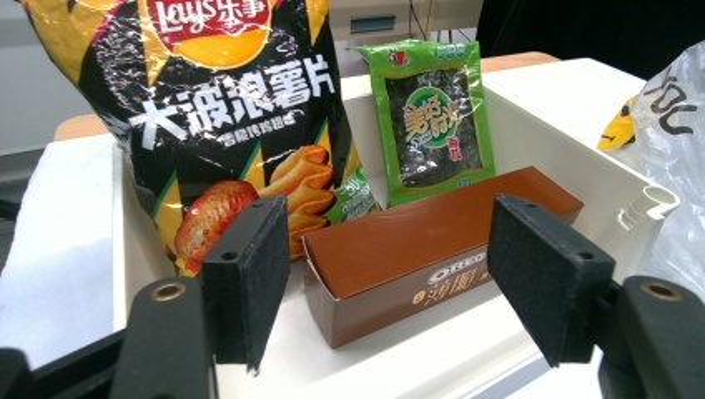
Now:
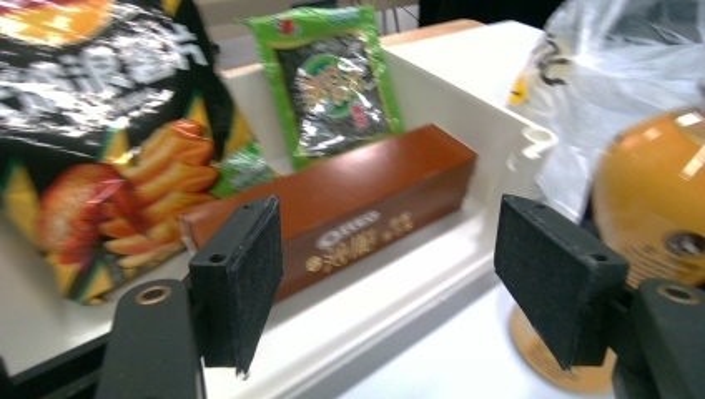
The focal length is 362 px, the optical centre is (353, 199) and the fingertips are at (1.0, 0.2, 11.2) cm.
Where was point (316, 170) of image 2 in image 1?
[426, 204]
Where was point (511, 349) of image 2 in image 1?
out of view
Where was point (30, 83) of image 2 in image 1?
[198, 104]
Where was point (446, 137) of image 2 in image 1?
[549, 182]
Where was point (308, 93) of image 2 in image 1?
[410, 124]
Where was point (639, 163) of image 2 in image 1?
out of view
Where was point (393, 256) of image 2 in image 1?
[487, 296]
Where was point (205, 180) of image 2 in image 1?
[322, 203]
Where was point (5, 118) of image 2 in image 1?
[171, 134]
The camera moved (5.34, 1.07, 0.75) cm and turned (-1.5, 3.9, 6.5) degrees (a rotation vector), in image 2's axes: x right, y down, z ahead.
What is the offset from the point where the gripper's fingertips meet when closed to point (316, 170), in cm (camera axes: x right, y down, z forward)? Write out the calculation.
Match in image 1: (426, 204)
Lens distortion: small
Without the rotation = (426, 204) rotated by (1.5, -3.9, -6.5) degrees = (400, 188)
Disparity in x = 400 − 316 = 84 px
Pixels from centre = 400 − 353 = 47 px
Depth = (focal length × move right − pixels from centre × move ahead) ÷ disparity = (362 × 5.34 − 47 × 0.75) ÷ 84 = (1933.08 − 35.25) ÷ 84 = 1897.83 ÷ 84 = 22.6 cm
Right of the camera = (x − centre x) × depth ÷ focal length = (316 − 353) × 22.6 ÷ 362 = -2.3 cm
Down from the camera = (y − centre y) × depth ÷ focal length = (170 − 199) × 22.6 ÷ 362 = -1.8 cm
Offset = (right, down, depth) − fingertips = (-2.3, -1.8, 22.6) − (1.0, 0.2, 11.2) = (-3.3, -2.0, 11.4) cm
Is that point where the fingertips would close? no
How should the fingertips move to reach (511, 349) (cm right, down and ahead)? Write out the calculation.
Match in image 1: out of view, so can't triangulate
Estimated depth ≈ 19.9 cm
Right of the camera ≈ 8.8 cm
Down from the camera ≈ 8.4 cm
Offset = (right, down, depth) − fingertips = (8.8, 8.4, 19.9) − (1.0, 0.2, 11.2) = (7.8, 8.2, 8.7) cm
Is that point where the fingertips would close? no
